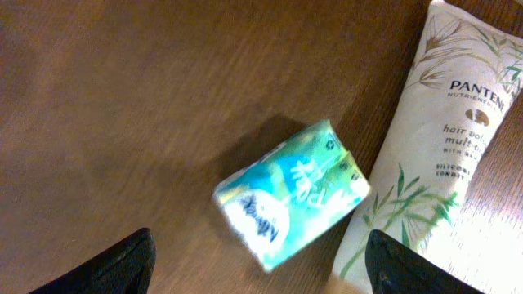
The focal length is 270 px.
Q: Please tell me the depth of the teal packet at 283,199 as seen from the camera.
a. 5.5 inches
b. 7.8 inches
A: a. 5.5 inches
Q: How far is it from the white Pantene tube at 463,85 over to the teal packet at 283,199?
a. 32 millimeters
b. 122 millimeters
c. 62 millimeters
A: b. 122 millimeters
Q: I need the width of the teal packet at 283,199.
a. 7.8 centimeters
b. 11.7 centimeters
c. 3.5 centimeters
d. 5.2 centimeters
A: d. 5.2 centimeters
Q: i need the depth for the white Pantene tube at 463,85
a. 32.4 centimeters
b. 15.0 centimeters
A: b. 15.0 centimeters
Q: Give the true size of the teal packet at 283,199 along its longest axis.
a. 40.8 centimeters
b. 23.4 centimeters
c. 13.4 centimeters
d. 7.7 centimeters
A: d. 7.7 centimeters
